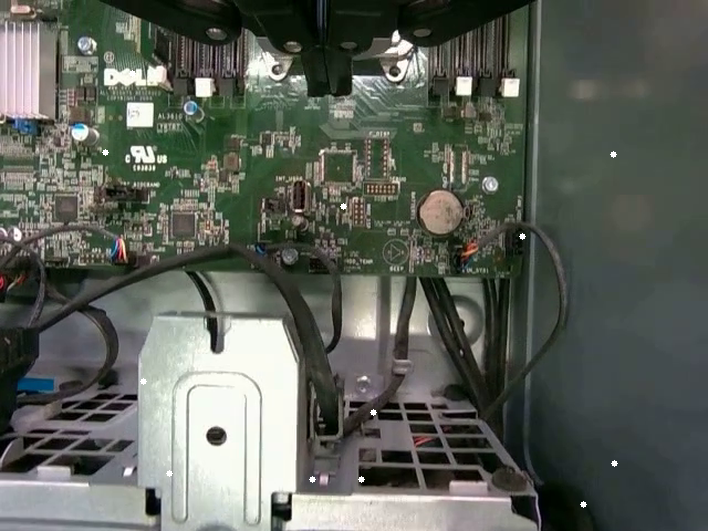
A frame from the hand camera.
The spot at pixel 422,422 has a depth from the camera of nineteen centimetres.
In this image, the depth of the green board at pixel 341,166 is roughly twenty-one centimetres.
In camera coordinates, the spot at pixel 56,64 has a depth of twenty-one centimetres.
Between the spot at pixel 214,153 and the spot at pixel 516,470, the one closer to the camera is the spot at pixel 516,470.
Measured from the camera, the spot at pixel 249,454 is thirteen centimetres away.
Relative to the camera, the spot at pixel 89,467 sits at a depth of fifteen centimetres.
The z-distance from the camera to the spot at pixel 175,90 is nineteen centimetres.
